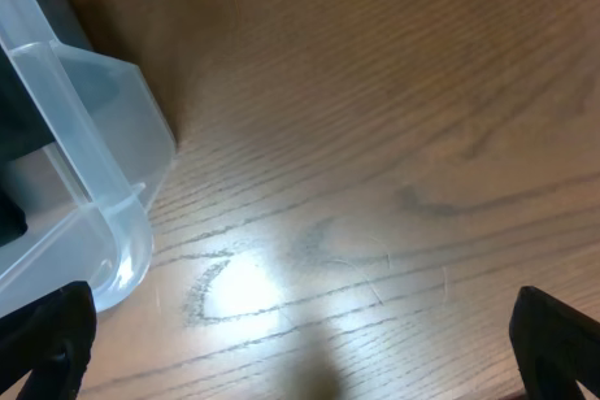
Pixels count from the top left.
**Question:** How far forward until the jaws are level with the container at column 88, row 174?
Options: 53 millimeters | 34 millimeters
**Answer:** 53 millimeters

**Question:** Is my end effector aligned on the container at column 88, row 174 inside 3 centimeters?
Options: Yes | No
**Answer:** No

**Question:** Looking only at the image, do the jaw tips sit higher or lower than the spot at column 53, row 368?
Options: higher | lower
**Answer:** higher

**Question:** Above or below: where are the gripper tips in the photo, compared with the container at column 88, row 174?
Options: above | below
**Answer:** below

